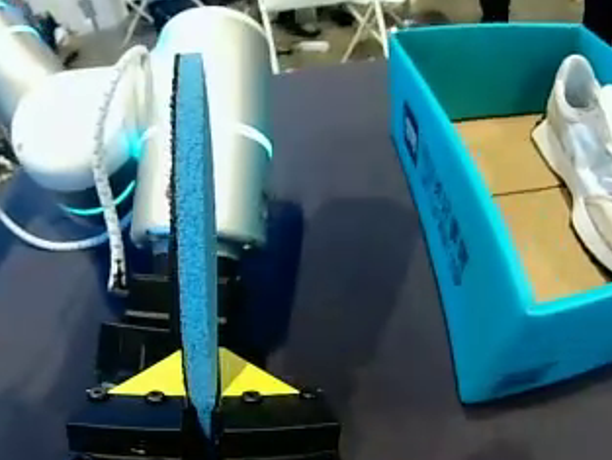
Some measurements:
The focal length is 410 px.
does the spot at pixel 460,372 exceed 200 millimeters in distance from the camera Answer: yes
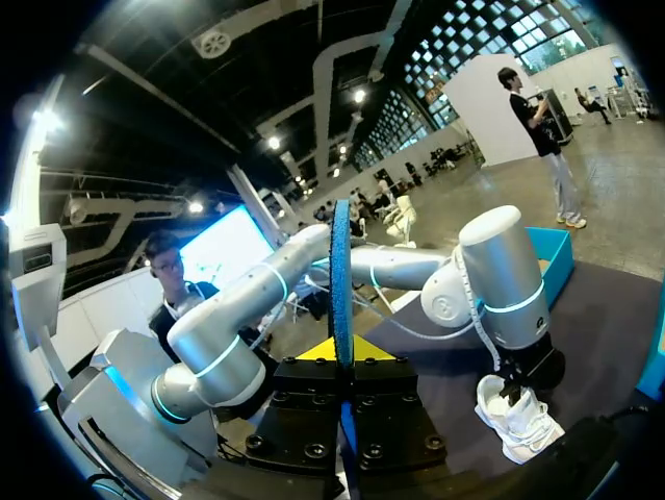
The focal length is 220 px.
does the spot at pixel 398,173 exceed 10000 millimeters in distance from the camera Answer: no
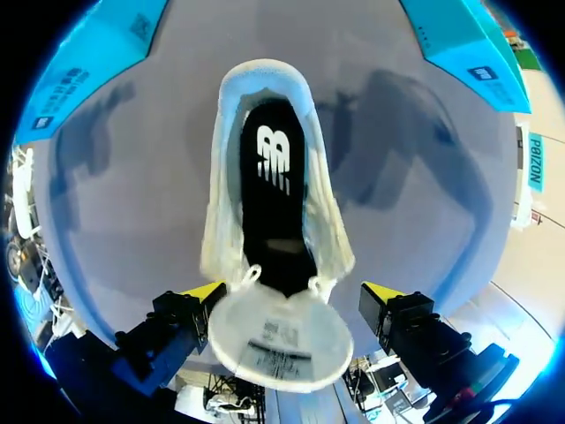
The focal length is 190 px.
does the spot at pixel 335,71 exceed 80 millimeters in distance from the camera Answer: yes
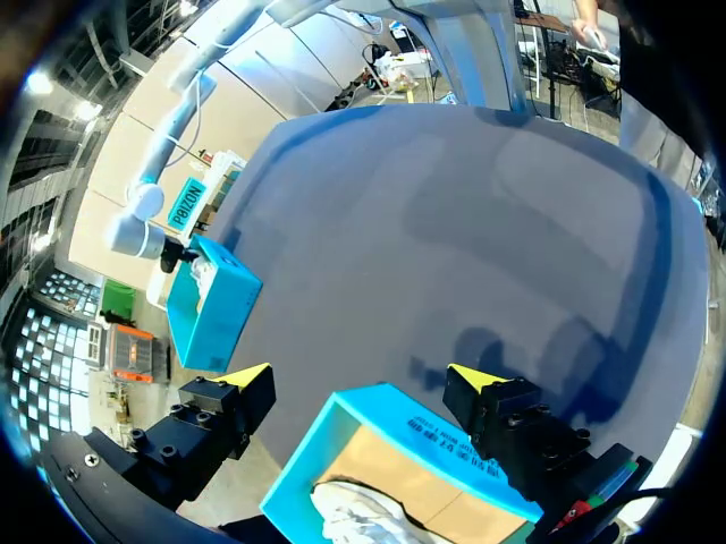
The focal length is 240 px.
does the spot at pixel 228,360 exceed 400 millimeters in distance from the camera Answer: yes
